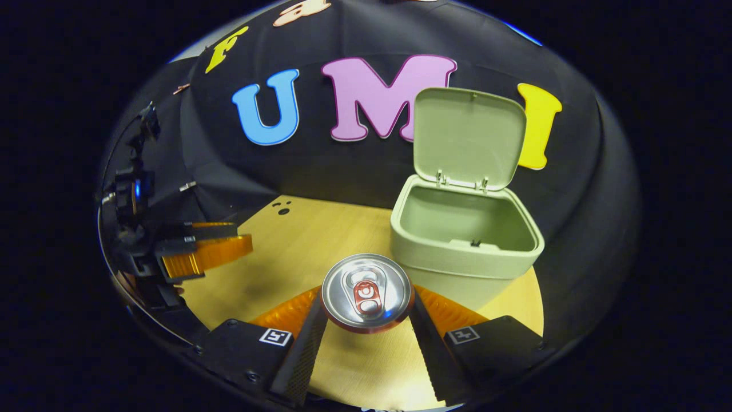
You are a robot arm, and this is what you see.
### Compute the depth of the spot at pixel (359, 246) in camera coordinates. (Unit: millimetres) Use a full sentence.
The spot at pixel (359, 246) appears at a camera distance of 543 mm.

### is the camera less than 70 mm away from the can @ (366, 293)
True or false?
False

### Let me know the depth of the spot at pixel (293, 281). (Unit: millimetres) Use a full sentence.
Along the camera's viewing axis, the spot at pixel (293, 281) is 431 mm out.

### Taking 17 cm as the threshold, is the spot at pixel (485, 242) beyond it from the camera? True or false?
True

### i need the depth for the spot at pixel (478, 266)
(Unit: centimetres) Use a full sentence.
The camera is separated from the spot at pixel (478, 266) by 15.6 cm.

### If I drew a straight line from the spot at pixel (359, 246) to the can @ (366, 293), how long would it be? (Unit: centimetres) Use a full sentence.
In the real scene, the spot at pixel (359, 246) and the can @ (366, 293) are separated by 43.5 cm, point to point.

